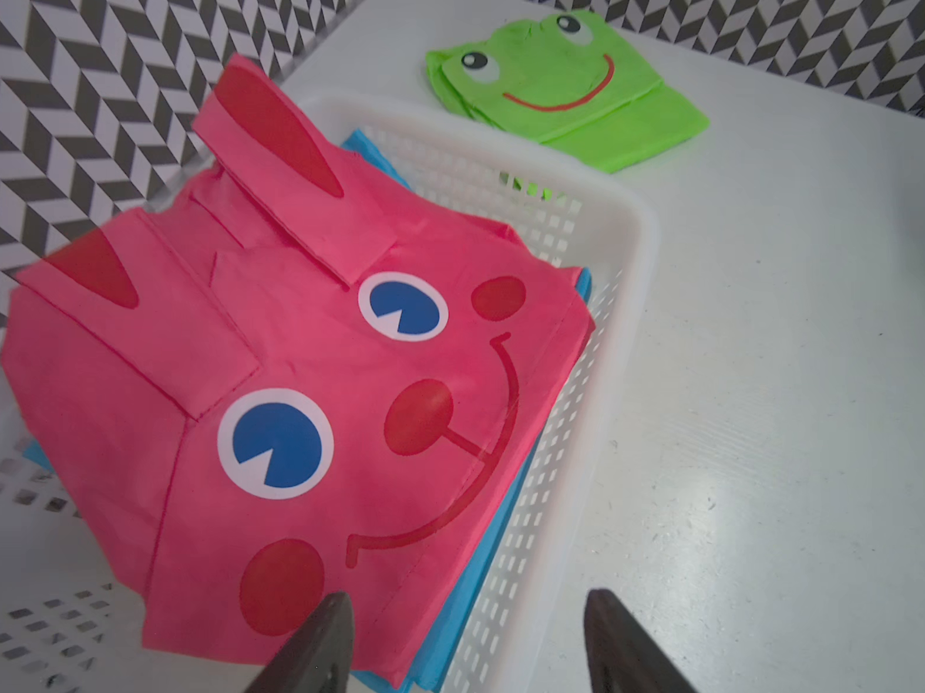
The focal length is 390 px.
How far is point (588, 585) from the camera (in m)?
0.250
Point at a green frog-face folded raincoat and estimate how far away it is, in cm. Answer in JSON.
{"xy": [554, 90], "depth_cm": 40.3}
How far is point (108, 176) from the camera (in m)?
0.337
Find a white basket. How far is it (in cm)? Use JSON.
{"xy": [628, 244], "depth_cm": 23.7}
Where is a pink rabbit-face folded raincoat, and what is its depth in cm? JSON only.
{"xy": [278, 378], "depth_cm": 19.1}
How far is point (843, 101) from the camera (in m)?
0.436
